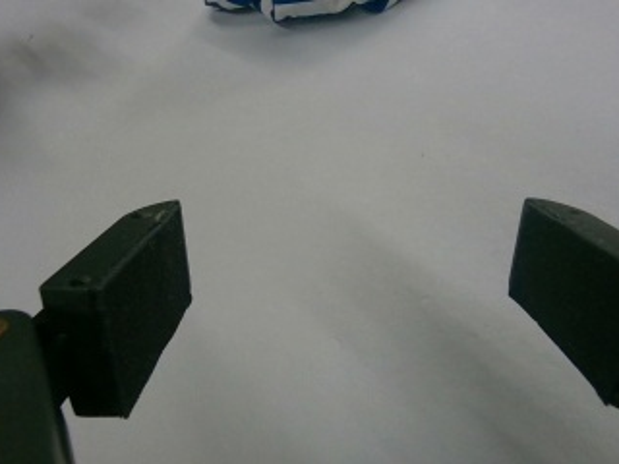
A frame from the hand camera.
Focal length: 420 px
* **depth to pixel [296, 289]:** 16.6 centimetres
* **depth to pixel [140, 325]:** 7.9 centimetres
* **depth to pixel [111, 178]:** 24.0 centimetres
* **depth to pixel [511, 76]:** 18.7 centimetres
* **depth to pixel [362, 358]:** 14.4 centimetres
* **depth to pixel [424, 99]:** 19.6 centimetres
